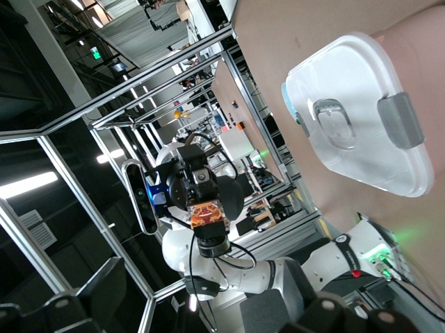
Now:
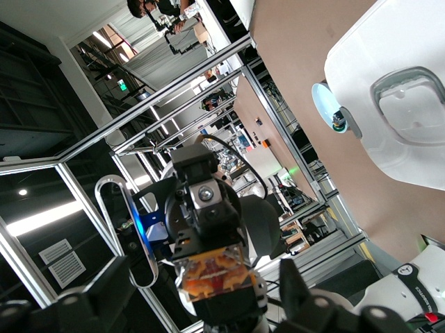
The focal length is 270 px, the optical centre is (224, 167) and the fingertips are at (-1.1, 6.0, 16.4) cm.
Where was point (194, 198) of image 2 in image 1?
[195, 178]
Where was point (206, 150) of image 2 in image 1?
[200, 148]
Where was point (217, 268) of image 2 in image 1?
[207, 212]
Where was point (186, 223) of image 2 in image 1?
[183, 192]
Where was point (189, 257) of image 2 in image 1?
[195, 205]
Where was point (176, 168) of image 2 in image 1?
[184, 161]
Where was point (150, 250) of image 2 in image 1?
[156, 211]
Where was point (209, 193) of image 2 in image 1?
[203, 175]
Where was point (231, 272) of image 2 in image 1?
[213, 214]
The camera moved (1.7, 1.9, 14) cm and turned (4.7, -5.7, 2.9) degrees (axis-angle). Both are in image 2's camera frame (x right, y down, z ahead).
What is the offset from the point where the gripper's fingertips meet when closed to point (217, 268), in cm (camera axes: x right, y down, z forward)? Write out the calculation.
Match in image 1: (207, 212)
Lens distortion: small, but there's too little parallax to triangulate reliably
Estimated depth ≈ 19.1 cm
Right of the camera = (x − centre x) × depth / focal length = (217 − 224) × 19.1 / 270 = -0.5 cm
Down from the camera = (y − centre y) × depth / focal length = (268 − 167) × 19.1 / 270 = 7.1 cm
From the fingertips = (right, down, depth) − fingertips = (-0.5, 7.1, 19.1) − (-1.1, 6.0, 16.4) = (0.6, 1.1, 2.7) cm
Would the fingertips close on that exact spot? no
